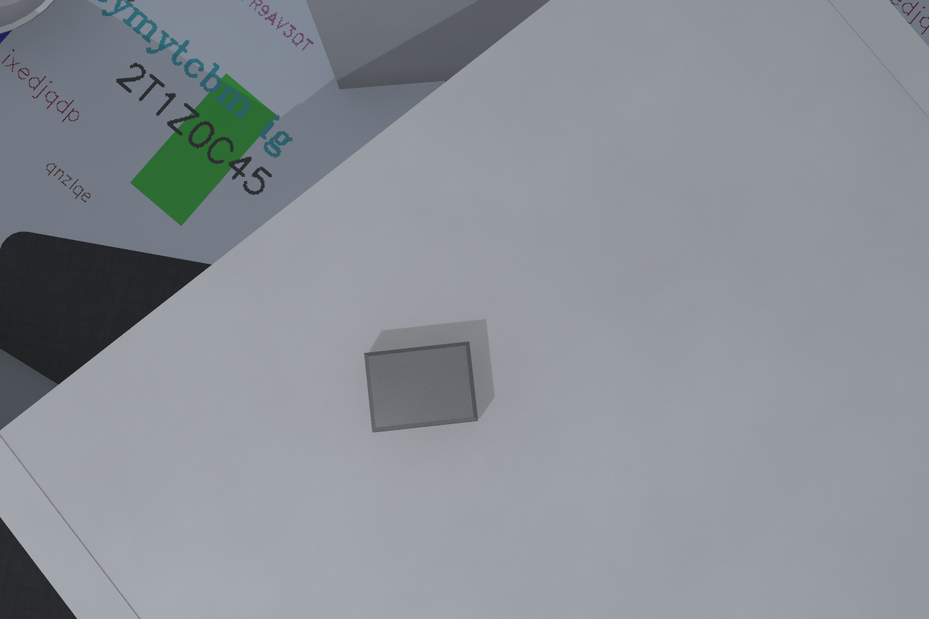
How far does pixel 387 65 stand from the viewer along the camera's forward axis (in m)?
0.69

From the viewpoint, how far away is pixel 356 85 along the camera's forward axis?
2.366 feet

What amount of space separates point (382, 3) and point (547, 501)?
0.822 ft

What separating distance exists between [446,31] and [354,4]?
62 mm

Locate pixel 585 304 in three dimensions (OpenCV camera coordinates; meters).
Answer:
(0.040, -0.002, 0.453)

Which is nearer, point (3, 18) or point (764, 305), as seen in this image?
point (764, 305)

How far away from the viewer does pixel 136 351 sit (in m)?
0.45

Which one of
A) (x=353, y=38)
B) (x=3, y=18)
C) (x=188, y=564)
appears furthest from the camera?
(x=3, y=18)

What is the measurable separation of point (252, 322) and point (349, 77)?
279 mm

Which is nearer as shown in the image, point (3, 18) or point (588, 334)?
point (588, 334)

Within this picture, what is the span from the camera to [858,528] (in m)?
0.45

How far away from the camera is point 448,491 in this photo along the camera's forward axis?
0.45 meters

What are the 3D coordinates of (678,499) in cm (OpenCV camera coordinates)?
(6.9, 6.1, 44.7)

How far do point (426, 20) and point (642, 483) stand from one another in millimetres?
266

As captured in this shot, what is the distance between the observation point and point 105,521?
447mm

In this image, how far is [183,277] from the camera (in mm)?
718

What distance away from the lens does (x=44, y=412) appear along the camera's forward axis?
0.45 metres

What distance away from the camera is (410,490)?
447 millimetres

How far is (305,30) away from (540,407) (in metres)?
0.35

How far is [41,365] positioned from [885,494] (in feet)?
1.46

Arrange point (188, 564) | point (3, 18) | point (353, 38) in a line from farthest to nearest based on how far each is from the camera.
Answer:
point (3, 18)
point (353, 38)
point (188, 564)

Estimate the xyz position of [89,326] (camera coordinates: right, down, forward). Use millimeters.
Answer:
(-194, 9, 716)

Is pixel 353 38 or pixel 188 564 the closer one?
pixel 188 564
